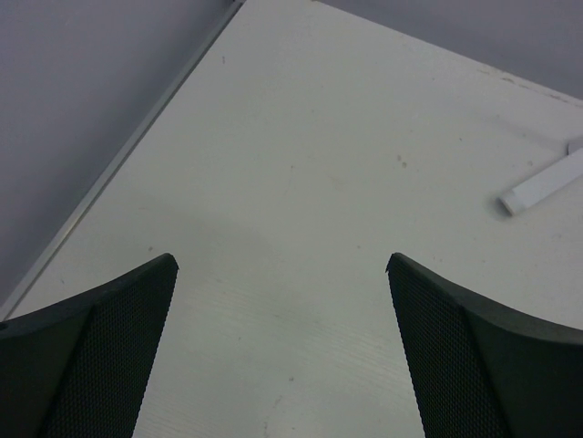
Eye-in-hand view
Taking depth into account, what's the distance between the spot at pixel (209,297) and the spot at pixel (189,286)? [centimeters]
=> About 2.3 centimeters
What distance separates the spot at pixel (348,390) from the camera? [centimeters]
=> About 33.2 centimeters
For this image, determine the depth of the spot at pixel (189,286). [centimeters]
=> About 35.6 centimeters
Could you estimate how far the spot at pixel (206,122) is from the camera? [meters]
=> About 0.442 meters
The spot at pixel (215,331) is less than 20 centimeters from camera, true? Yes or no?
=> No
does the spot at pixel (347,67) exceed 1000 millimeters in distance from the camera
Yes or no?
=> No
